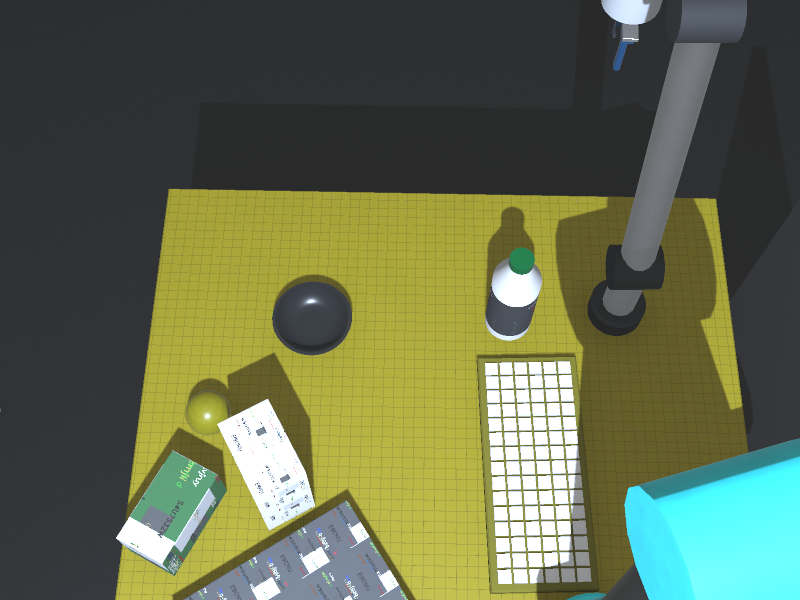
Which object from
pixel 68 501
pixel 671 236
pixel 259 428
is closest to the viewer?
pixel 259 428

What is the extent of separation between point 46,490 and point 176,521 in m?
0.986

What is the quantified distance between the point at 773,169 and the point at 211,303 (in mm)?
1532

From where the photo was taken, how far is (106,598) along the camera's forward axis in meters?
1.996

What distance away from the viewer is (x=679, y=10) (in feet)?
3.191

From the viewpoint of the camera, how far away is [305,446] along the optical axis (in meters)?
1.330

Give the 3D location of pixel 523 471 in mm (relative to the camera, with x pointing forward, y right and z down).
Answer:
(1300, 154, 214)

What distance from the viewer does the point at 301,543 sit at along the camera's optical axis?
1243 millimetres

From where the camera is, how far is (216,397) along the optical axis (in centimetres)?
130.4

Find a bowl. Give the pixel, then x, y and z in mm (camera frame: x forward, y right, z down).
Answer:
(312, 318), at (1401, -118, 25)

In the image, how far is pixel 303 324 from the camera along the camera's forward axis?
4.586ft

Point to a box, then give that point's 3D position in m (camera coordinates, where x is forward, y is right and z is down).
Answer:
(172, 513), at (1.218, -0.266, 0.249)

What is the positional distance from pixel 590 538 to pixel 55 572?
119.3 cm

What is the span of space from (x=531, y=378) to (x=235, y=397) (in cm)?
38.5

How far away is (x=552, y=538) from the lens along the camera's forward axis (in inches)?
49.79

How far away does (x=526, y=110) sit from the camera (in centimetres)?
248.1

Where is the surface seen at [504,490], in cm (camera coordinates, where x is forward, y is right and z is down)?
(129.3, 12.9, 23.6)

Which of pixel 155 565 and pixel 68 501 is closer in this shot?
pixel 155 565

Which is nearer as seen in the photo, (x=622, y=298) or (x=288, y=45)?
(x=622, y=298)
